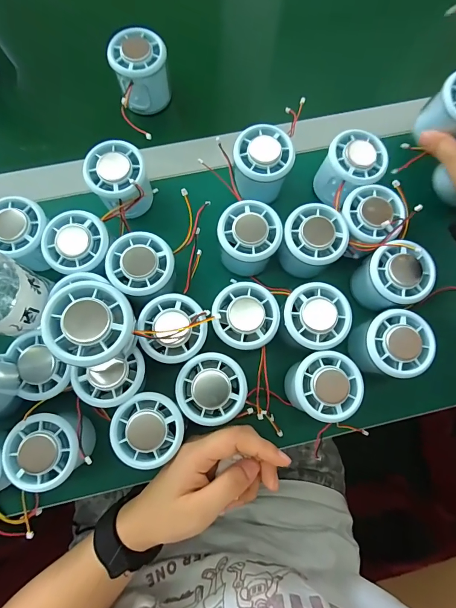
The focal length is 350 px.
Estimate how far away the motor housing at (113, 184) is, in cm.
34.0
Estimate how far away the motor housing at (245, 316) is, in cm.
31.6
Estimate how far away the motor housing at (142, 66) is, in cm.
37.4
